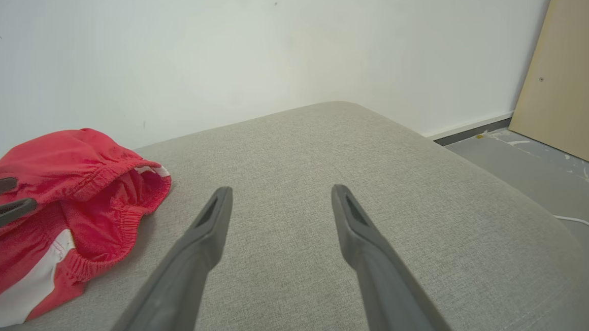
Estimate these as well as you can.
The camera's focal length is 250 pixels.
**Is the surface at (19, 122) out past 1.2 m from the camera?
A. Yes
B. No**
B

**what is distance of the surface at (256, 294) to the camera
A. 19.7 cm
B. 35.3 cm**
A

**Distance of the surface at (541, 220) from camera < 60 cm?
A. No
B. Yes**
B

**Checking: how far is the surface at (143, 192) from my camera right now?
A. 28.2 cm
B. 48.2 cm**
A

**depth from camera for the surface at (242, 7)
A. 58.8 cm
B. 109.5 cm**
A

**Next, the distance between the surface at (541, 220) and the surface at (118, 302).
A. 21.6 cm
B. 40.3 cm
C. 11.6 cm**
B

